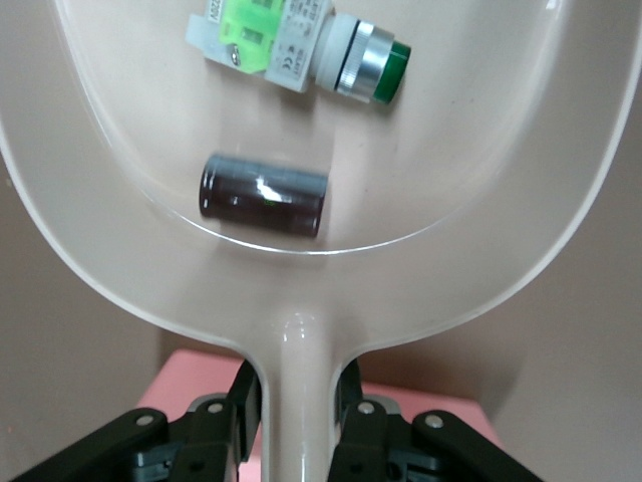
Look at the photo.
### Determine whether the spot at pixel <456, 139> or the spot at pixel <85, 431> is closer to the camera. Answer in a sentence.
The nearer to the camera, of the spot at pixel <456, 139> and the spot at pixel <85, 431>, is the spot at pixel <456, 139>.

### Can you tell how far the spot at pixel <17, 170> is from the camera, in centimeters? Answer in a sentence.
The z-distance from the camera to the spot at pixel <17, 170> is 13.4 cm.

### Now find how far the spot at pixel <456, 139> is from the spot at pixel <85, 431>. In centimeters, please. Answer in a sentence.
The spot at pixel <85, 431> and the spot at pixel <456, 139> are 45.2 cm apart.

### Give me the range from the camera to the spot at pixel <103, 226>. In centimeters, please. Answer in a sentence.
The spot at pixel <103, 226> is at a depth of 15.9 cm.

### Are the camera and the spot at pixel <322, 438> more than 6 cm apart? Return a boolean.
true

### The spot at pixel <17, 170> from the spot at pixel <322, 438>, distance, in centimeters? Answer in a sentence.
The segment joining the spot at pixel <17, 170> and the spot at pixel <322, 438> has a length of 13.9 cm.

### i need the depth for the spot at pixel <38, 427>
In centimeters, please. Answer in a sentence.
Along the camera's viewing axis, the spot at pixel <38, 427> is 40.0 cm out.

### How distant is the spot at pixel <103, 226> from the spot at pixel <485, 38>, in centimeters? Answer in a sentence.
Taking depth into account, the spot at pixel <485, 38> and the spot at pixel <103, 226> are 17.9 cm apart.

